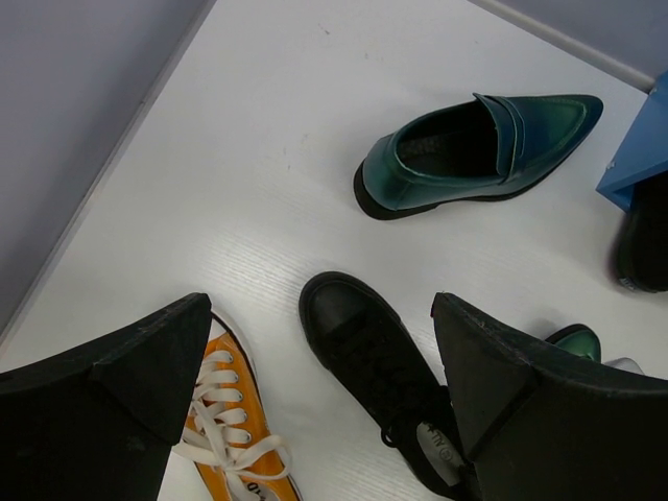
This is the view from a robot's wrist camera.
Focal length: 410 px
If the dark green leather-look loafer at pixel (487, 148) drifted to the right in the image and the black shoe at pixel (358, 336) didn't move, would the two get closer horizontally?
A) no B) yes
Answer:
A) no
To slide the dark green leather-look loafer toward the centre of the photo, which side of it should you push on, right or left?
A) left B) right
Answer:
B) right
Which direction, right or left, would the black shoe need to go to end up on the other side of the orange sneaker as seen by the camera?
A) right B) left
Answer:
B) left
